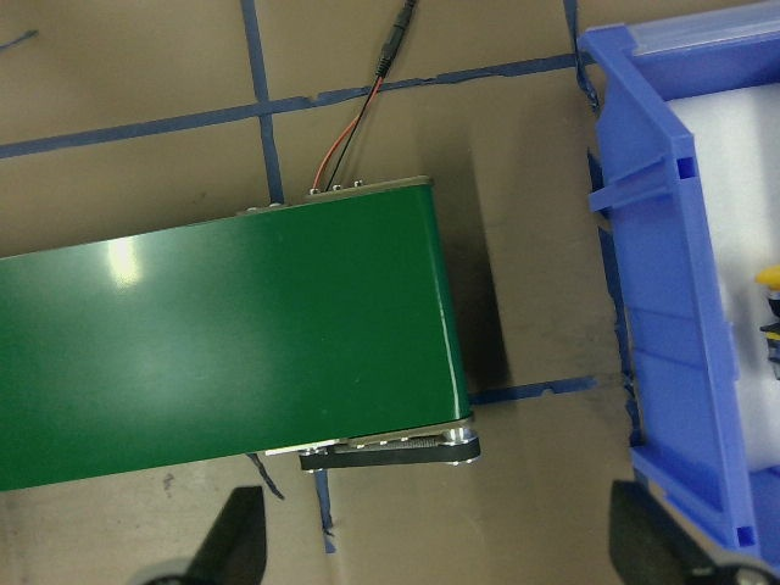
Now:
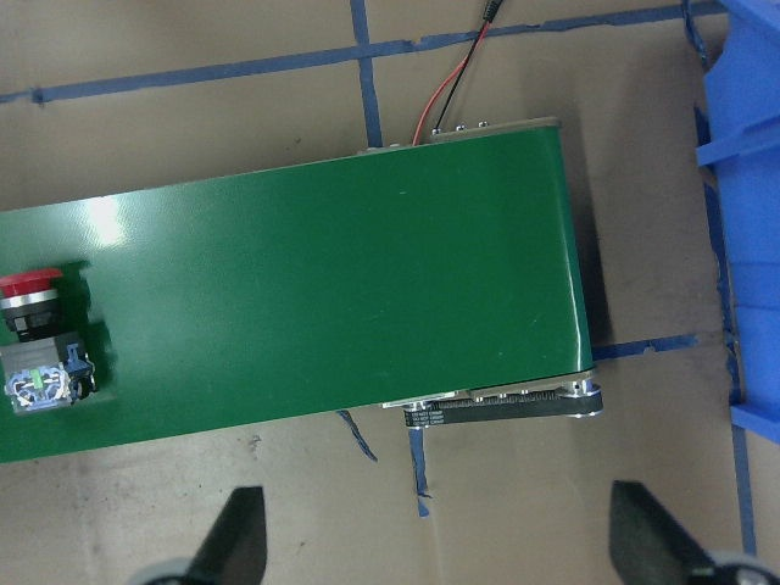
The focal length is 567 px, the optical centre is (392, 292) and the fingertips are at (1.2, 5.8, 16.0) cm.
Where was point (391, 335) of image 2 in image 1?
[278, 386]
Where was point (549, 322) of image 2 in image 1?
[425, 374]
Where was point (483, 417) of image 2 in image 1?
[369, 462]
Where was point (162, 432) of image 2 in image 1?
[81, 472]
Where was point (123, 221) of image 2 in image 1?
[30, 280]
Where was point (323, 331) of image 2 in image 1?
[215, 382]
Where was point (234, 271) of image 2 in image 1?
[135, 325]
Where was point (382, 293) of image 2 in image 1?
[268, 346]
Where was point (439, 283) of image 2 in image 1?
[321, 336]
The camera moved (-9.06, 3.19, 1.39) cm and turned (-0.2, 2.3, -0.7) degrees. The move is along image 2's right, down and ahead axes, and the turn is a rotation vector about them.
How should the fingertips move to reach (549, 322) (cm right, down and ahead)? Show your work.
Match in image 1: (425, 374)
Lens distortion: small
Without the rotation = (425, 374) rotated by (0.2, -2.3, 0.7) degrees = (401, 372)
Disparity in x = 401 - 549 = -148 px
Pixels from centre = 401 - 392 = 9 px
Depth = (focal length × move right - pixels from centre × move ahead) / disparity = (567 × (-9.06) - 9 × 1.39) / (-148) = (-5137.02 - 12.51) / (-148) = -5149.53 / (-148) = 34.8 cm
Right of the camera = (x - centre x) × depth / focal length = (549 - 392) × 34.8 / 567 = 9.6 cm
Down from the camera = (y - centre y) × depth / focal length = (322 - 292) × 34.8 / 567 = 1.8 cm
From the fingertips = (right, down, depth) - fingertips = (9.6, 1.8, 34.8) - (1.2, 5.8, 16.0) = (8.4, -4.0, 18.8) cm
Is that point where the fingertips would close? no
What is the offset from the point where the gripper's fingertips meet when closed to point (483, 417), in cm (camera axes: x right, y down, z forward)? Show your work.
Match in image 1: (369, 462)
Lens distortion: small
Without the rotation = (369, 462) rotated by (0.2, -2.3, 0.7) degrees = (344, 460)
Disparity in x = 344 - 483 = -139 px
Pixels from centre = 344 - 392 = -48 px
Depth = (focal length × move right - pixels from centre × move ahead) / disparity = (567 × (-9.06) - (-48) × 1.39) / (-139) = (-5137.02 - (-66.72)) / (-139) = -5070.3 / (-139) = 36.5 cm
Right of the camera = (x - centre x) × depth / focal length = (483 - 392) × 36.5 / 567 = 5.9 cm
Down from the camera = (y - centre y) × depth / focal length = (417 - 292) × 36.5 / 567 = 8.0 cm
From the fingertips = (right, down, depth) - fingertips = (5.9, 8.0, 36.5) - (1.2, 5.8, 16.0) = (4.7, 2.2, 20.5) cm
Is that point where the fingertips would close? no
